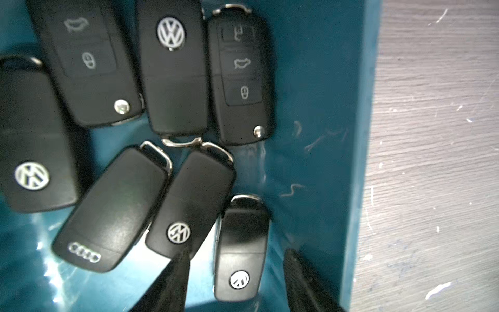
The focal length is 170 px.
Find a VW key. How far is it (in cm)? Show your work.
Position in the image: (238, 33)
Edge pixels: (211, 76), (270, 72)
Size in pixels = sqrt((270 - 211)**2 + (76 - 72)**2) = 59 px
Actual size ~ 3.1 cm
Depth = focal length * actual size / size in pixels = 170 * 3.1 / 59 = 8.9 cm
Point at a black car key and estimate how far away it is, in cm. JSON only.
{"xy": [82, 38], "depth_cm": 7.3}
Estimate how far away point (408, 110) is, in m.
0.14
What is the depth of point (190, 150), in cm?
10.2
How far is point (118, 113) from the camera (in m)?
0.08
